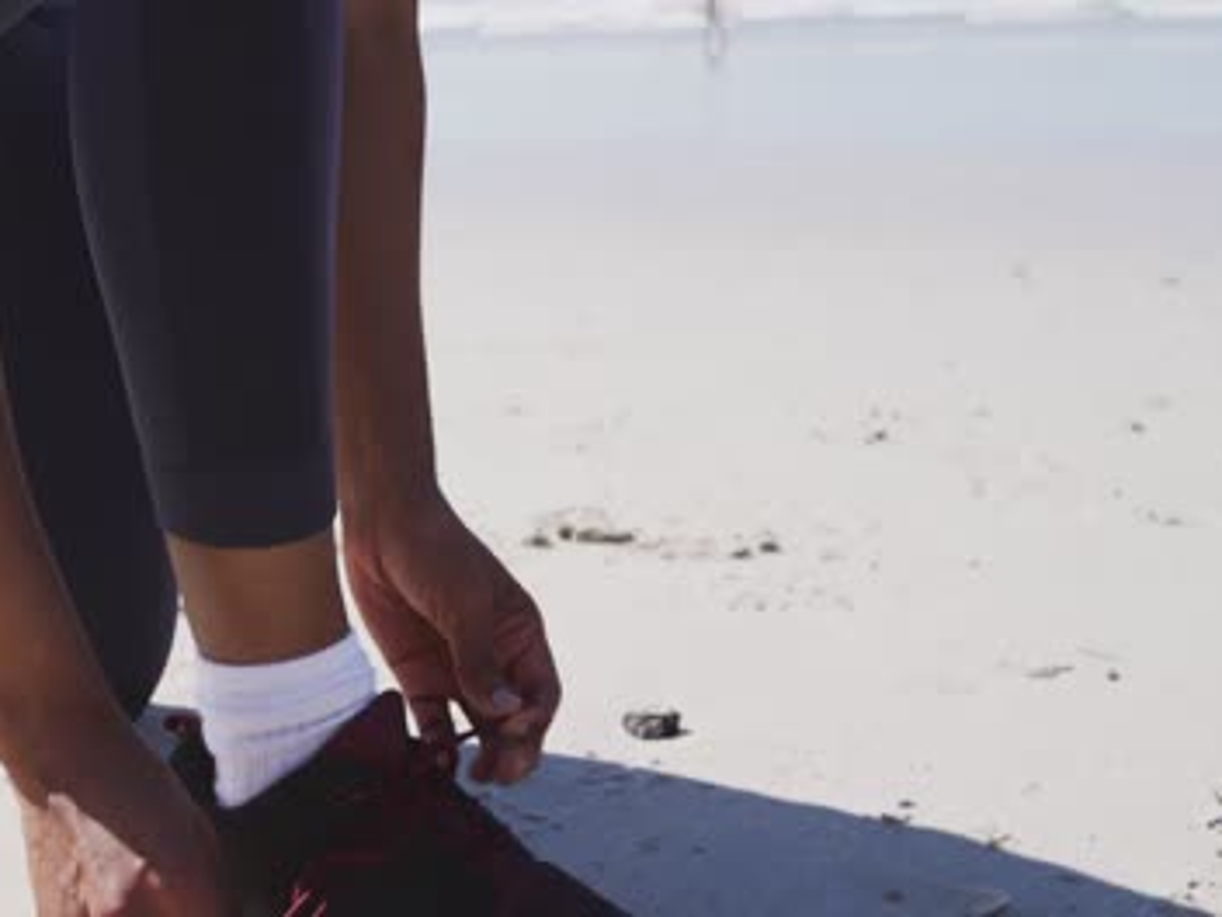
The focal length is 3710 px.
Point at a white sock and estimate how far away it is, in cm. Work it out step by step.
Location: (279, 713)
Opposite edges: (213, 755), (366, 658)
Apparent span = sqrt((366 - 213)^2 + (755 - 658)^2) = 181 px
True span: about 9.5 cm
Distance = focal length * true span / apparent span = 3710 * 9.5 / 181 = 194.7 cm
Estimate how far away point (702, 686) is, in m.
2.465
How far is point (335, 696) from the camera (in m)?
1.948
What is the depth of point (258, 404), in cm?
189.3
